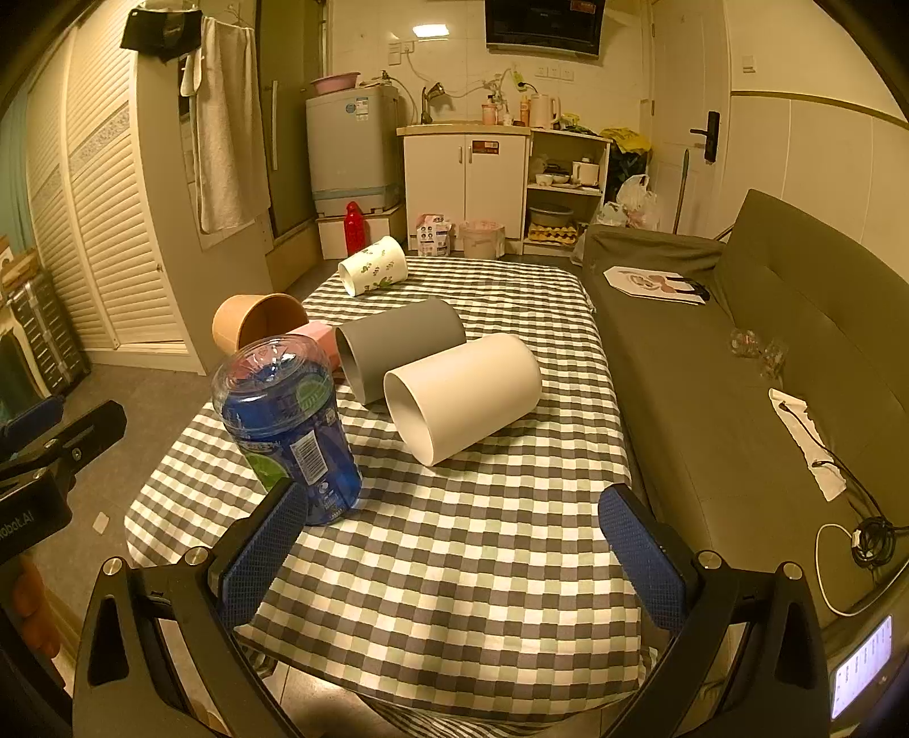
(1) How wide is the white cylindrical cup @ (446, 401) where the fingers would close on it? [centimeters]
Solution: About 6.5 cm
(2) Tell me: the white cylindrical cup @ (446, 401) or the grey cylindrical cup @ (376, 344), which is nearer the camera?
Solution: The white cylindrical cup
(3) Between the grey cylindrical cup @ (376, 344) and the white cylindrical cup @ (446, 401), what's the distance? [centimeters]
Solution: About 8.3 cm
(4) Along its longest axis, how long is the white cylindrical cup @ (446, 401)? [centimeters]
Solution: About 11.6 cm
